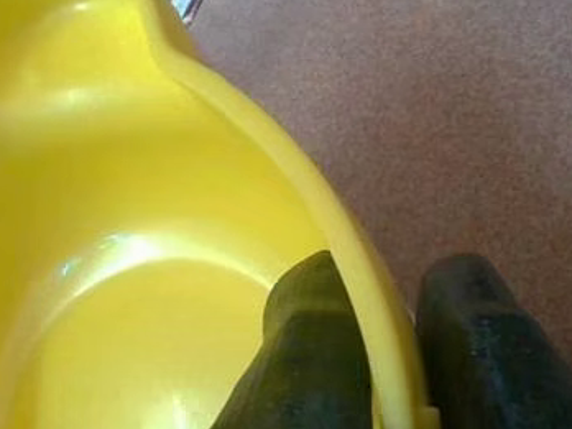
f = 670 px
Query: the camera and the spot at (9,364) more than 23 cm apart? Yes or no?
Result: No
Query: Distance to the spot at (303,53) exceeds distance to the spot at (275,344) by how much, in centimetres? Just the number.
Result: 11.6
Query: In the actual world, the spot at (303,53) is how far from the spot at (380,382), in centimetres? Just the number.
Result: 13.6
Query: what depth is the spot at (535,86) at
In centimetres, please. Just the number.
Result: 13.1
